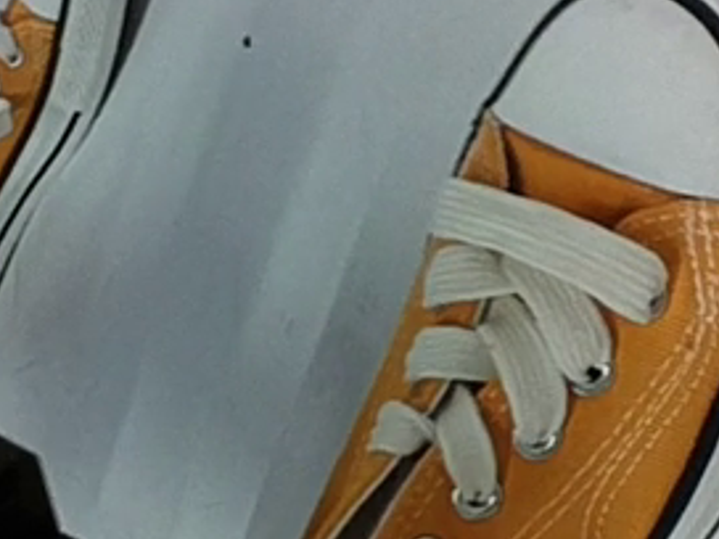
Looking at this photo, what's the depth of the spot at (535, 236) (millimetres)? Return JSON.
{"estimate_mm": 164}
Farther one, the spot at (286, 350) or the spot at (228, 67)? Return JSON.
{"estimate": "spot at (228, 67)"}
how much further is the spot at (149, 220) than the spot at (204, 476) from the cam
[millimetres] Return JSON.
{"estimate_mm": 53}
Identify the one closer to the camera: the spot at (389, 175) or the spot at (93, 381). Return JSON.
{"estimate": "spot at (389, 175)"}
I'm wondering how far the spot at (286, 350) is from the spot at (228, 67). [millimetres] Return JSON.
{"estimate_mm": 118}
